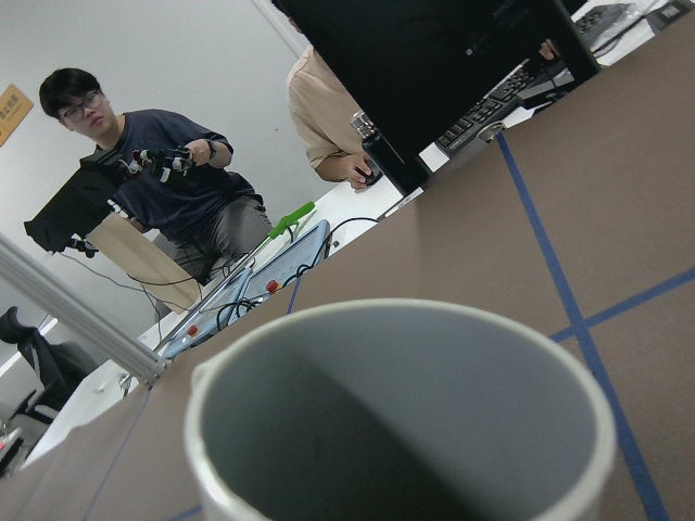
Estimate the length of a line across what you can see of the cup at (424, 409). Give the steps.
True size ≈ 9.4 cm
Endpoints: (187, 409), (609, 409)
Size in pixels = 609 - 187 = 422 px
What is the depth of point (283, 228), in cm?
145.5
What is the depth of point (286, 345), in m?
0.138
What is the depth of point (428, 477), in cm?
15.8
